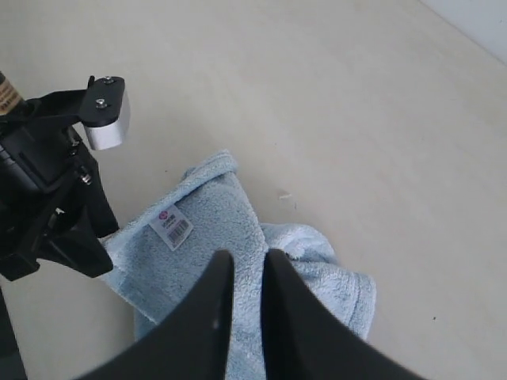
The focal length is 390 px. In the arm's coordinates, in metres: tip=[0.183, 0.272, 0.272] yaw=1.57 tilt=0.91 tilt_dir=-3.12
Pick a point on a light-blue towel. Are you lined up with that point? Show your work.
Light-blue towel: pixel (214, 229)
Going straight down, the gripper lands at: (251, 359)
Error right in the picture ≈ -0.035 m
Error up in the picture ≈ 0.104 m
Picture right, in the arm's axes = (cos(yaw), sin(yaw)) = (cos(1.57), sin(1.57)) = (0.001, 1.000)
Picture up, in the arm's axes = (-sin(yaw), cos(yaw)) = (-1.000, 0.001)
Move = error right * picture right + error up * picture up = -0.035 * (0.001, 1.000) + 0.104 * (-1.000, 0.001) = (-0.104, -0.035) m
New position = tip + move = (0.183, 0.272) + (-0.104, -0.035) = (0.079, 0.237) m
Length of the move = sqrt((-0.104)^2 + (-0.035)^2) = 0.110 m
Lined up (within 0.02 m)? 0.110 >= 0.02, so no
